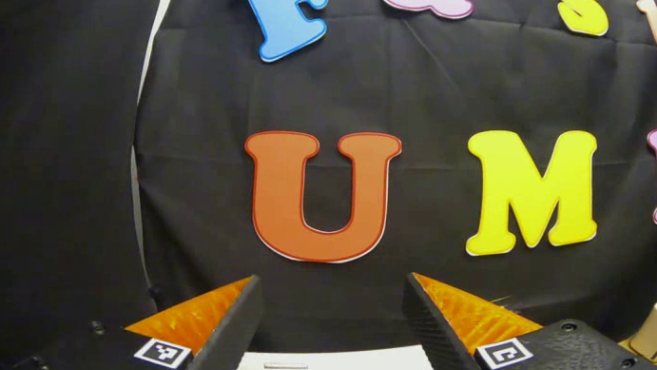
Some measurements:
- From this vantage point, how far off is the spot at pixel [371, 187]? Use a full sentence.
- The spot at pixel [371, 187] appears at a camera distance of 57.2 cm.
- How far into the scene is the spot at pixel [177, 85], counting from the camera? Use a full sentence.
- The estimated depth of the spot at pixel [177, 85] from the camera is 60.4 cm.
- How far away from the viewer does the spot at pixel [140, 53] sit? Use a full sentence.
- The spot at pixel [140, 53] sits 55.4 cm from the camera.
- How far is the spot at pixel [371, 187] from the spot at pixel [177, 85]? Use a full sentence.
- From the spot at pixel [371, 187] to the spot at pixel [177, 85] it is 50.5 cm.
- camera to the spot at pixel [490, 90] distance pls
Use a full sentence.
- The camera depth at the spot at pixel [490, 90] is 52.4 cm.
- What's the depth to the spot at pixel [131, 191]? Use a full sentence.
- The spot at pixel [131, 191] has a depth from the camera of 57.8 cm.
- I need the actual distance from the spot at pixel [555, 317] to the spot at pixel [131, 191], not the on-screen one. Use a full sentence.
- Measured point to point, the spot at pixel [555, 317] and the spot at pixel [131, 191] are 100.8 cm apart.
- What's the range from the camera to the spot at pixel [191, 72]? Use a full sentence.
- From the lens, the spot at pixel [191, 72] is about 60.9 cm away.
